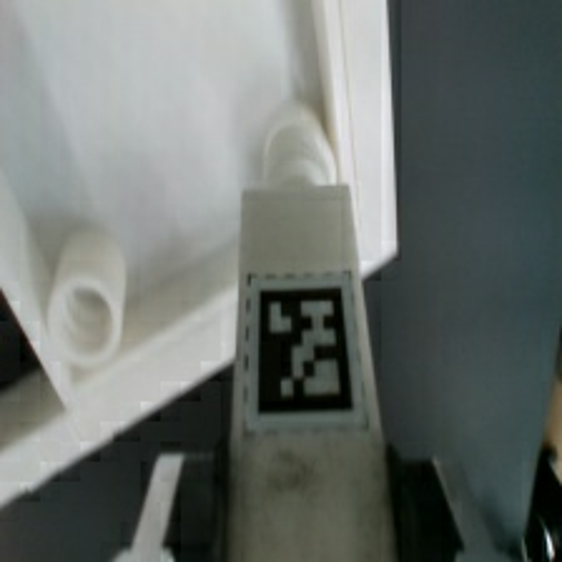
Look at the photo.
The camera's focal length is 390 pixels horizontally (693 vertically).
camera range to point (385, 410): 32 centimeters
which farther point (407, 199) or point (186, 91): point (407, 199)
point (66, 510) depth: 28 centimeters
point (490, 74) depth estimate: 24 centimeters
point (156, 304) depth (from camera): 22 centimeters
